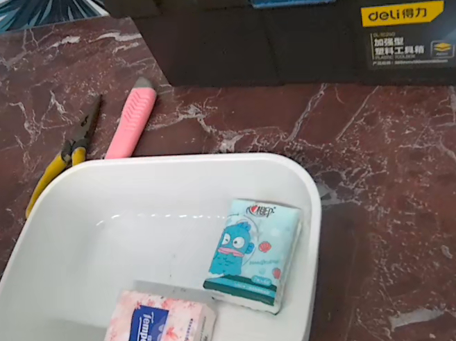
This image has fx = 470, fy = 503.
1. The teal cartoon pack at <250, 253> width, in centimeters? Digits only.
5.5
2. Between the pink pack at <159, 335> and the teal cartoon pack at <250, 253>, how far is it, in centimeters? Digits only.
8.5
